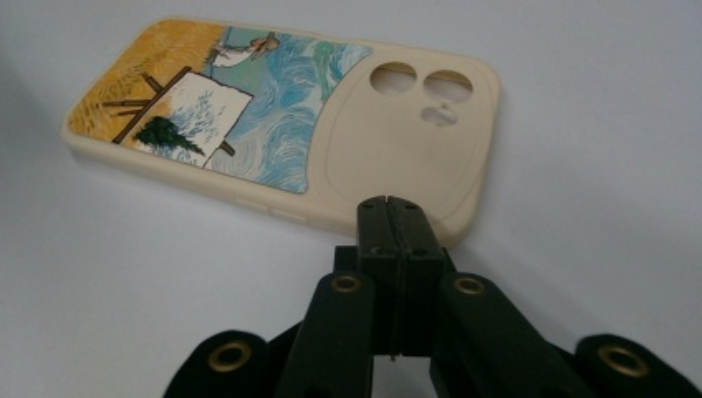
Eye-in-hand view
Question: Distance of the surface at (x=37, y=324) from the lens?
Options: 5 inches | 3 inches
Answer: 5 inches

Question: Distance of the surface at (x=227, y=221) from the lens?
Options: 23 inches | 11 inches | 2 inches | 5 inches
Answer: 5 inches

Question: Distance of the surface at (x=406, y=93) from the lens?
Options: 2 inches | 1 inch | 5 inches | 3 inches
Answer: 5 inches

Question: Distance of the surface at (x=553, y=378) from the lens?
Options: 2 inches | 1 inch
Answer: 2 inches

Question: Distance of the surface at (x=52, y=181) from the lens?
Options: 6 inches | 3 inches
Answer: 6 inches

